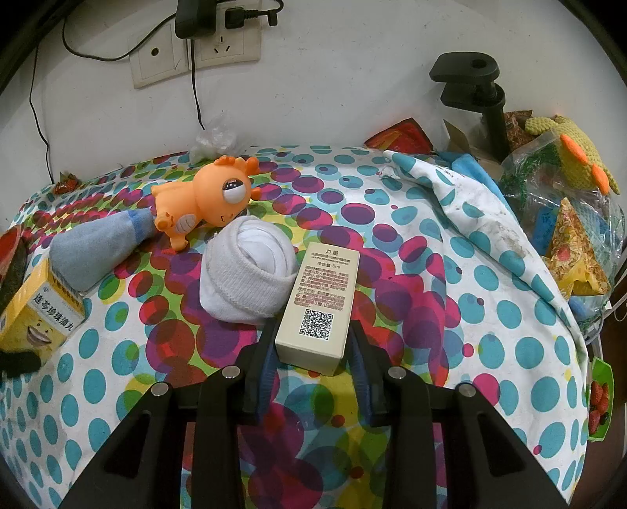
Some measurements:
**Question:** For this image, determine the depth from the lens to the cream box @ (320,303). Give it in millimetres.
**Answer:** Looks like 108 mm.

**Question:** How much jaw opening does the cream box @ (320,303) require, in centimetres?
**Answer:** I'd say 3 cm.

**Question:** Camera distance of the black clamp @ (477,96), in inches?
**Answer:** The black clamp @ (477,96) sits about 7 in away.

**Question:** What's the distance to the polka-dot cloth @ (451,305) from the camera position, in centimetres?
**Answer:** Roughly 14 cm from the viewpoint.

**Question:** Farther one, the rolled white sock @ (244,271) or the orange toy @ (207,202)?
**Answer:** Probably the orange toy.

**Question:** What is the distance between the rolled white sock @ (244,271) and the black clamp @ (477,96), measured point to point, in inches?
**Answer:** roughly 11 in

